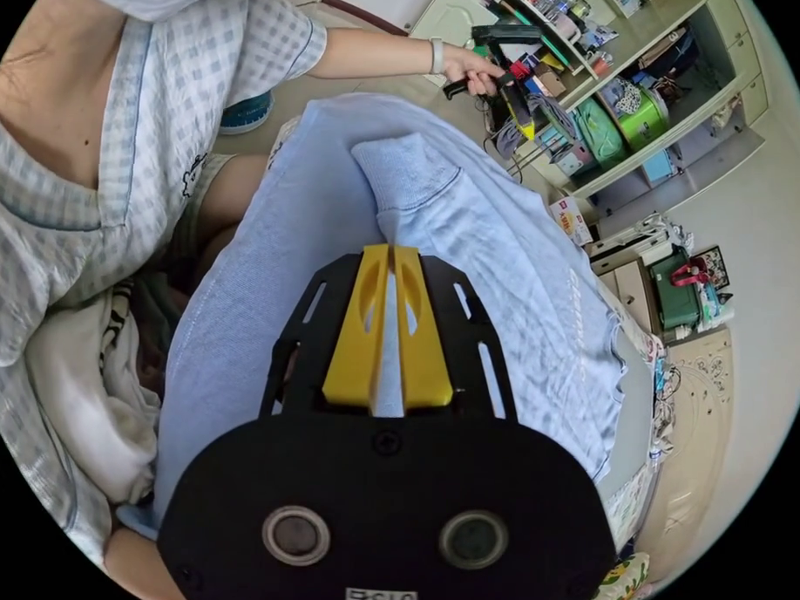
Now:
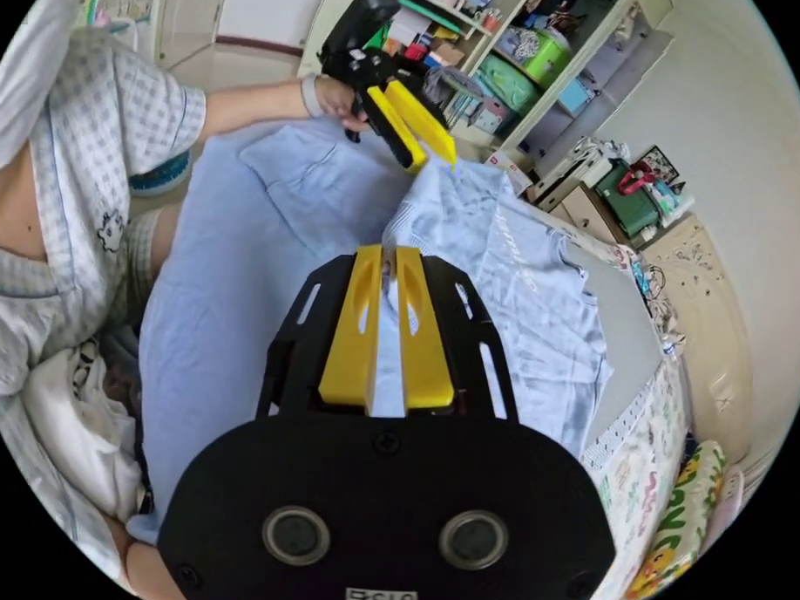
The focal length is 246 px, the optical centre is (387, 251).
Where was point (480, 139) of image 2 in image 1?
[556, 177]
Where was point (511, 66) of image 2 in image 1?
[608, 116]
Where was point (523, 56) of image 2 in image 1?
[622, 110]
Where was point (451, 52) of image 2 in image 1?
[554, 83]
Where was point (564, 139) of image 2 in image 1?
[635, 207]
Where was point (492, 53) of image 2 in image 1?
[594, 97]
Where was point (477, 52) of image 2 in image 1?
[580, 91]
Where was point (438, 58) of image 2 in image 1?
[540, 85]
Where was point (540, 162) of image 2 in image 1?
[605, 221]
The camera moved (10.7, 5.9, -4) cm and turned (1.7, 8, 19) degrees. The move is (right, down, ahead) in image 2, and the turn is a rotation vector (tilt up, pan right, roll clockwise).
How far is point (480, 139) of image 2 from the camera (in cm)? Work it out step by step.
In image 1: (556, 177)
Lens distortion: too large to triangulate
Estimated depth ≈ 279.5 cm
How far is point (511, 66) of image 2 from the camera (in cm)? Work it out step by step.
In image 1: (608, 116)
Lens distortion: too large to triangulate
Estimated depth ≈ 209.0 cm
